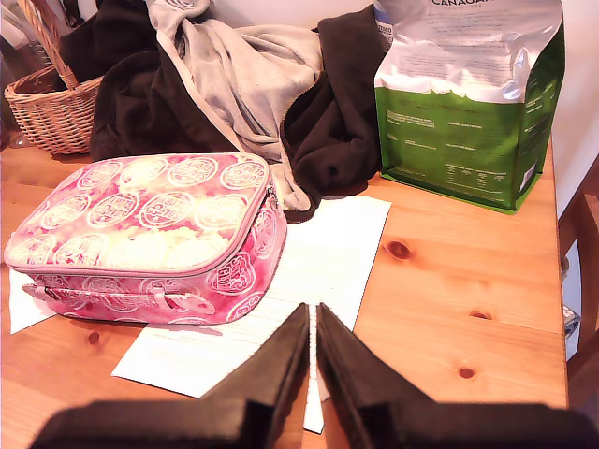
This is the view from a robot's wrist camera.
Next: overall length of the bag at (171, 238).
approximately 28.4 cm
